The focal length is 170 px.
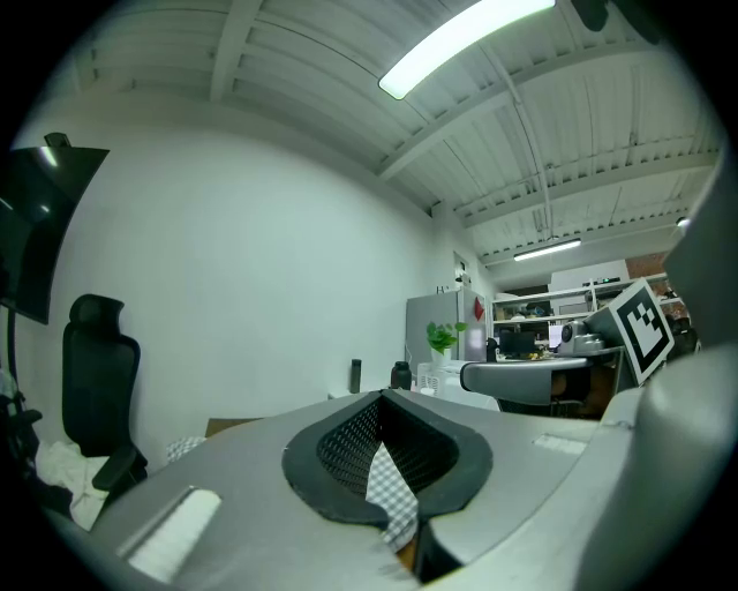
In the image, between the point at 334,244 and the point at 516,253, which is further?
the point at 516,253

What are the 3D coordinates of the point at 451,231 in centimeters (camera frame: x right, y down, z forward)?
(98.9, -81.9, 196.7)

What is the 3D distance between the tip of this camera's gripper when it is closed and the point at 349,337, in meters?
1.10

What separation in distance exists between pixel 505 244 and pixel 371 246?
2911 mm

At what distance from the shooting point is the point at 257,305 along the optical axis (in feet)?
2.75

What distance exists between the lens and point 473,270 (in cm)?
223.1

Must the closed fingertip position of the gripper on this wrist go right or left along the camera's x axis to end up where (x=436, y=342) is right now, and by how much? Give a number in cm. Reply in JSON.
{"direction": "right", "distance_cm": 28.7}

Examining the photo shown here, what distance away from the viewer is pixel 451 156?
1.37 metres

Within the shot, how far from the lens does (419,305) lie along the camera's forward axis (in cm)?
143.9

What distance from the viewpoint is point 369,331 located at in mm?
1282

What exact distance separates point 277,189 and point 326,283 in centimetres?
71.9

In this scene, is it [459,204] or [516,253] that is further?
[516,253]

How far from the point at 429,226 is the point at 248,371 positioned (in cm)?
229.4

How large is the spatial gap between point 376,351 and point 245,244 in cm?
113.5

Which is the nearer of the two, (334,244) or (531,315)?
(334,244)

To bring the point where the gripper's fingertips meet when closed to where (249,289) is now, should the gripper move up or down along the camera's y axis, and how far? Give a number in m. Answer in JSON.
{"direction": "up", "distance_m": 0.098}

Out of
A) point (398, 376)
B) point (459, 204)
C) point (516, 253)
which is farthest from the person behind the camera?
point (516, 253)

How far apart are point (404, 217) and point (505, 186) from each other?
135.1cm

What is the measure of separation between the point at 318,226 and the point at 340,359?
0.92 metres

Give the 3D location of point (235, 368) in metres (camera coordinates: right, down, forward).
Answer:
(-0.698, 0.368, 0.721)

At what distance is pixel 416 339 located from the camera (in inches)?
54.86

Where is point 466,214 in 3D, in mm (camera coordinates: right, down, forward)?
(1371, -1207, 2191)

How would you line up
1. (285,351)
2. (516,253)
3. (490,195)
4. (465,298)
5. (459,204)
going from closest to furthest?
(285,351), (465,298), (490,195), (459,204), (516,253)

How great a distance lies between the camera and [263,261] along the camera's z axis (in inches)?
34.74

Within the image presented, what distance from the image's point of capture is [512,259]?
112.81 inches

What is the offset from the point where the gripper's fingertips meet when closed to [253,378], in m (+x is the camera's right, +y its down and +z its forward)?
(-0.637, 0.375, 0.657)

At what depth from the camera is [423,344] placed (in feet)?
4.37
